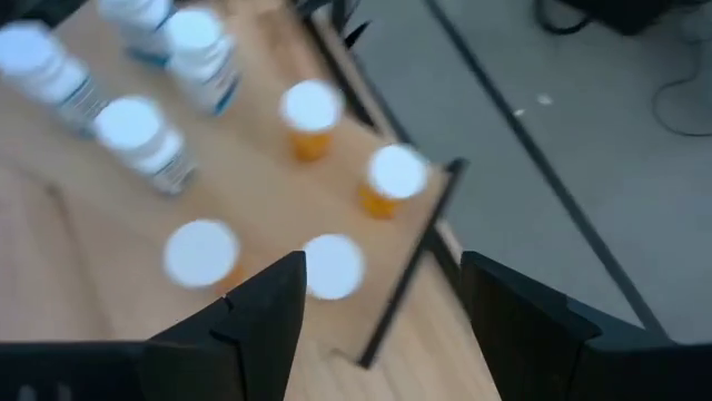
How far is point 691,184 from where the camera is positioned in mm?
1724

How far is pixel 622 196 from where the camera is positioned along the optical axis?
1631 millimetres

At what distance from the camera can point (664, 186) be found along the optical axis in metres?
1.692

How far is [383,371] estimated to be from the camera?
0.433m

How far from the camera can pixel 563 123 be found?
170.3 cm

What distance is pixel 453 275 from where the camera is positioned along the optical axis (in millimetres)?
473

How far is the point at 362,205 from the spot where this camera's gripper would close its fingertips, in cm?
22.8

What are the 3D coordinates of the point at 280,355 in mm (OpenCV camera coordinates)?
(-16, 34, 80)

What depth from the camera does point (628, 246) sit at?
155.3 centimetres

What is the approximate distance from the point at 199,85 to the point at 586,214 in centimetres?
171.8

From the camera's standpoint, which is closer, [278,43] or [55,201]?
[55,201]

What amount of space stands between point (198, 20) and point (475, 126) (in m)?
1.503

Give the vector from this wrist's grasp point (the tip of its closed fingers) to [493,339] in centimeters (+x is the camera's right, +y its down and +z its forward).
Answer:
(2.3, 1.4, -2.3)

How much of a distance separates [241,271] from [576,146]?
5.936 ft

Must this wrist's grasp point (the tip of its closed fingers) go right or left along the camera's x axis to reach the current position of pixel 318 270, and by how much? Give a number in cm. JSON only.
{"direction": "left", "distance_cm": 3.4}

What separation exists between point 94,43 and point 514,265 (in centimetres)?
145.9

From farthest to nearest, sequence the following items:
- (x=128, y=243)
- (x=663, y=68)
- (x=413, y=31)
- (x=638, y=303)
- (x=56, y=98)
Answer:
(x=663, y=68) > (x=413, y=31) > (x=638, y=303) > (x=128, y=243) > (x=56, y=98)

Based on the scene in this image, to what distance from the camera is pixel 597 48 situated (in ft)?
6.233

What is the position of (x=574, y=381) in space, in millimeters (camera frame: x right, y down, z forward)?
(37, 30, 60)

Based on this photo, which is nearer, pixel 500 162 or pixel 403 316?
pixel 403 316

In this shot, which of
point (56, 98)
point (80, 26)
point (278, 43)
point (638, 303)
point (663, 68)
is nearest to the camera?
point (56, 98)

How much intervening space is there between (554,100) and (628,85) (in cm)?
48.3

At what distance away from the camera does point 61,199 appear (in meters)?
0.434

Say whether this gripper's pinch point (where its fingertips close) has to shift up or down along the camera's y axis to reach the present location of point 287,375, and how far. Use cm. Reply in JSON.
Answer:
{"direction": "down", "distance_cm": 2.4}

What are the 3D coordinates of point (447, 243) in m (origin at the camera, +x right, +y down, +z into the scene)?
(0.127, 0.055, 0.482)

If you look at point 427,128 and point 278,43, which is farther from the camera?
point 427,128

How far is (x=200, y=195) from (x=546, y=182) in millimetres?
1603
